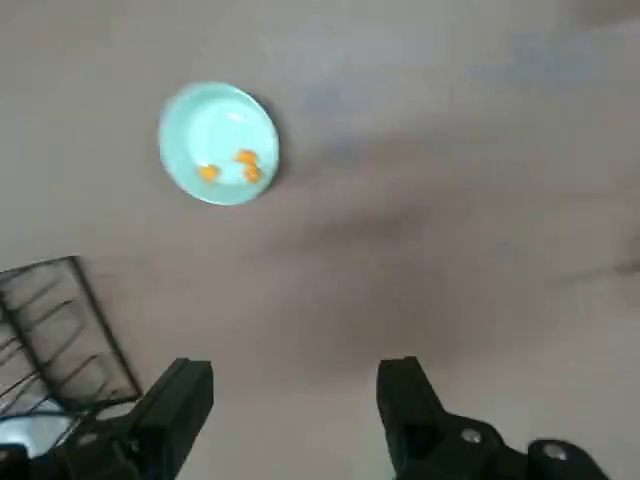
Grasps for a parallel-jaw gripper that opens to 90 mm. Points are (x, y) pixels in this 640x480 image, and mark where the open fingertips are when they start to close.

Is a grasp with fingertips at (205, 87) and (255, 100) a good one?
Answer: No

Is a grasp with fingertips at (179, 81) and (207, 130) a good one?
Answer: Yes

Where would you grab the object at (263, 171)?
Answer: [[200, 77], [215, 116]]

